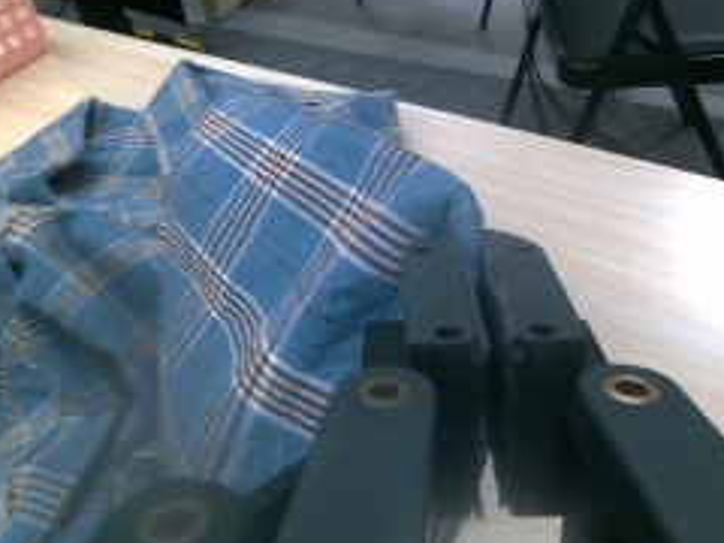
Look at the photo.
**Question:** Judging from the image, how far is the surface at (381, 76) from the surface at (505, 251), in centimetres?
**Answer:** ~162.8 centimetres

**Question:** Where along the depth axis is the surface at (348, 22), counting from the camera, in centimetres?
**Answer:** ~186.2 centimetres

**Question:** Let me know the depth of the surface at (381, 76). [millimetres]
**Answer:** ~1658 millimetres

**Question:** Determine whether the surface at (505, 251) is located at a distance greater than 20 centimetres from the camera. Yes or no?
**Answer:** no

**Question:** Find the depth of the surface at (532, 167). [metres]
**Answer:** ~0.388 metres

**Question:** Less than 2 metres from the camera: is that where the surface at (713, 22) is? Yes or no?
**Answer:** yes

